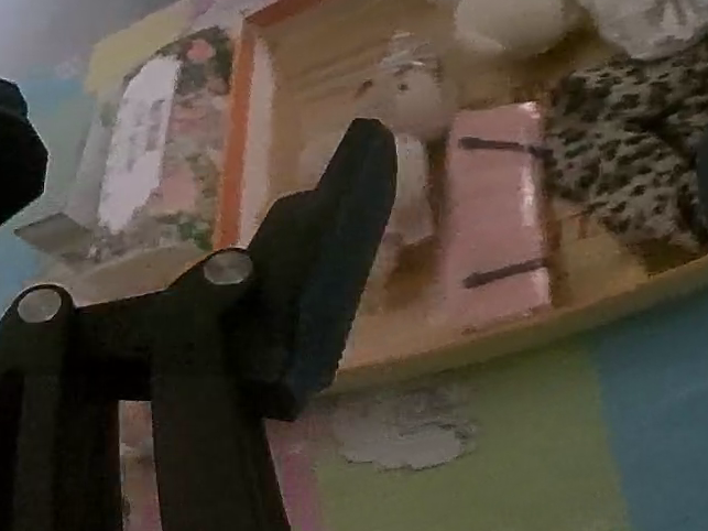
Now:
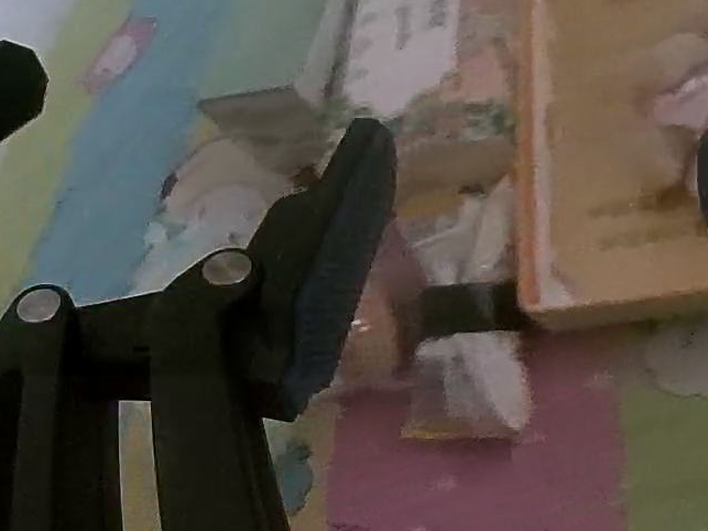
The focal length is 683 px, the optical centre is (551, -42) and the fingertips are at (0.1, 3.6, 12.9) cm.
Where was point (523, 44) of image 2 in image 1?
[227, 153]
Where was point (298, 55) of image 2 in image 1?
[70, 185]
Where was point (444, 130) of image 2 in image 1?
[148, 240]
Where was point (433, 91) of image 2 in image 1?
[143, 208]
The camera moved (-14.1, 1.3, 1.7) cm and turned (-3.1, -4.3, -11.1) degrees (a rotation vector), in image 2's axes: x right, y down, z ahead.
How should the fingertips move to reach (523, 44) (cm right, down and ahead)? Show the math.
Match in image 1: (227, 153)
Lens distortion: too large to triangulate
Depth by eye ≈ 30.3 cm
Right of the camera = (x − centre x) × depth ÷ focal length = (523 − 551) × 30.3 ÷ 683 = -1.2 cm
Down from the camera = (y − centre y) × depth ÷ focal length = (44 − (-42)) × 30.3 ÷ 683 = 3.8 cm
From the fingertips = (right, down, depth) − fingertips = (-1.2, 3.8, 30.3) − (0.1, 3.6, 12.9) = (-1.3, 0.2, 17.4) cm
Between the fingers? no
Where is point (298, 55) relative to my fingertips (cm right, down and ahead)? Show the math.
Match in image 1: (70, 185)
Lens distortion: too large to triangulate
Depth by eye ≈ 29.0 cm
Right of the camera ≈ -11.3 cm
Down from the camera ≈ 4.4 cm
From the fingertips = (right, down, depth) − fingertips = (-11.3, 4.4, 29.0) − (0.1, 3.6, 12.9) = (-11.4, 0.8, 16.1) cm
Between the fingers? no
